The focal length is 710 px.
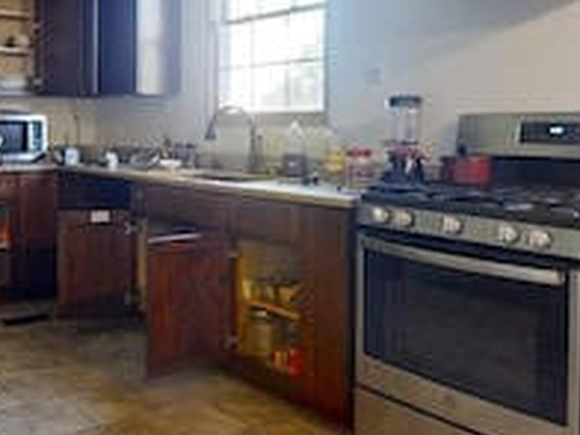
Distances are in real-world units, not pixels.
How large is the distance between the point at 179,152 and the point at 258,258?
1.33 meters

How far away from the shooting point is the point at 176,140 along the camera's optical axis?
14.7 ft

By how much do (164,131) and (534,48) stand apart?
2.41 meters

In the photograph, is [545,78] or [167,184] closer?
[545,78]

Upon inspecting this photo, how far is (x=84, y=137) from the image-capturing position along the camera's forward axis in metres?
5.17

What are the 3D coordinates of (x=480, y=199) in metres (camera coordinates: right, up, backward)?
(0.56, 0.08, -2.45)

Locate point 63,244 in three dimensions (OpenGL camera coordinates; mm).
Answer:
(-1226, -141, -3674)

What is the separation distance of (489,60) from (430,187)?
0.61 meters

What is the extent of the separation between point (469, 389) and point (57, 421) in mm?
1483

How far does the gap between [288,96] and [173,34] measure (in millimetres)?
1036

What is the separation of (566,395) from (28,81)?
377cm

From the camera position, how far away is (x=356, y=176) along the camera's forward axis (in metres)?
3.30

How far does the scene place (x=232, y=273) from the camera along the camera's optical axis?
325cm

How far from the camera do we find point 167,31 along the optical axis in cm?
436

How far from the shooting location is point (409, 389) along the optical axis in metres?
2.62

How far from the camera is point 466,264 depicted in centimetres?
239

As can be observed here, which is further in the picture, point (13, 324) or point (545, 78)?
point (13, 324)

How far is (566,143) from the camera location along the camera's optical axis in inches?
110

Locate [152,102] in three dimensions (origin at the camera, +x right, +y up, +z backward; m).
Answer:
(-0.95, 0.78, -4.64)

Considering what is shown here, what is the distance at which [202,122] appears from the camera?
4.32 m
